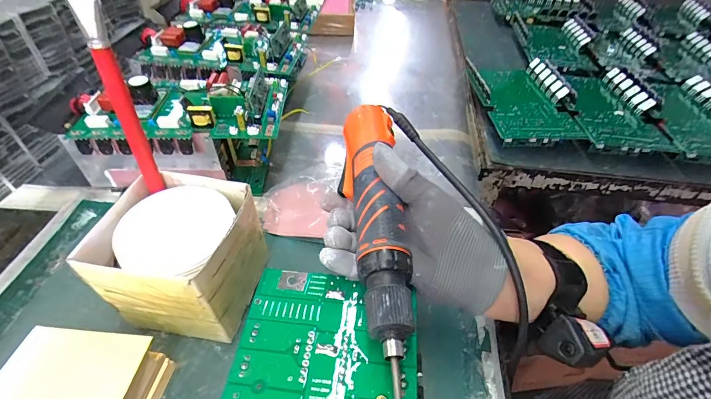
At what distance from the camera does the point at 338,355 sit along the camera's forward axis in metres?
0.246

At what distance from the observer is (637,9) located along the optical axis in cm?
100.3

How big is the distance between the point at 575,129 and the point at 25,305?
711mm

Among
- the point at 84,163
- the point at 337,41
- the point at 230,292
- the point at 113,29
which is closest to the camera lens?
the point at 230,292

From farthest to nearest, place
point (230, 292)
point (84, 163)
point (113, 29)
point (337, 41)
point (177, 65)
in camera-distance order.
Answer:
point (337, 41) → point (113, 29) → point (177, 65) → point (84, 163) → point (230, 292)

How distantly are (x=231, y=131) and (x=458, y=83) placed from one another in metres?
0.462

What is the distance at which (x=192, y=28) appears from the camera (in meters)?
0.530

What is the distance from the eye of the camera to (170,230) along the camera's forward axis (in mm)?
306

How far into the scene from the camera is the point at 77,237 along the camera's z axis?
0.420 meters

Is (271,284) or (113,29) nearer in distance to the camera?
(271,284)

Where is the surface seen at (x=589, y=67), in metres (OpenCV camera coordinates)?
(0.474, -0.268, 0.731)

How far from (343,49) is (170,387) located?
74.0cm

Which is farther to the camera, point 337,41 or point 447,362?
point 337,41

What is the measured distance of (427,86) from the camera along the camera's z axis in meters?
0.666

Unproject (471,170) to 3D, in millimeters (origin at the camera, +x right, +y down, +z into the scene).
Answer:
(167, -42, 522)

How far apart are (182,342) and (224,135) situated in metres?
0.214

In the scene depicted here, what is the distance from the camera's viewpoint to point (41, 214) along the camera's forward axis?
0.440 m

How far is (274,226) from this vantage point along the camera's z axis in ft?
1.378

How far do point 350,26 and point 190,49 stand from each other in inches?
15.57

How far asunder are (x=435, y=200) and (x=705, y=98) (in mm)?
687

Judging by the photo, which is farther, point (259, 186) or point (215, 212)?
point (259, 186)

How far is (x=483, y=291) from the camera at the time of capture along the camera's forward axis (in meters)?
0.267

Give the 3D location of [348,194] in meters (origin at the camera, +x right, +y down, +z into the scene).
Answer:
(-0.006, -0.004, 0.317)
